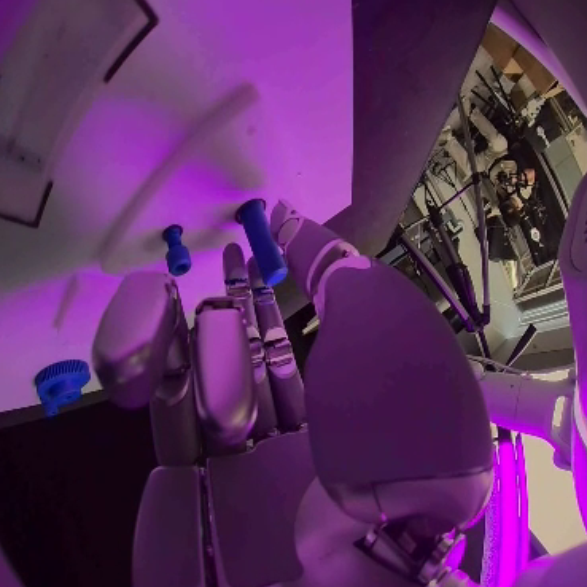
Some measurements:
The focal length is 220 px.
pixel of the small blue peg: (261, 239)
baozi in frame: no
